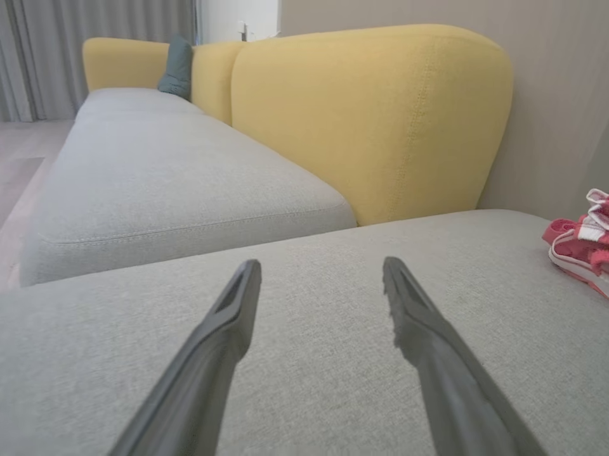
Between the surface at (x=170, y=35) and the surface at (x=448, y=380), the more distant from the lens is the surface at (x=170, y=35).
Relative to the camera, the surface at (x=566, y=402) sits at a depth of 7.4 in.
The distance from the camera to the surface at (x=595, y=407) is 7.3 in.
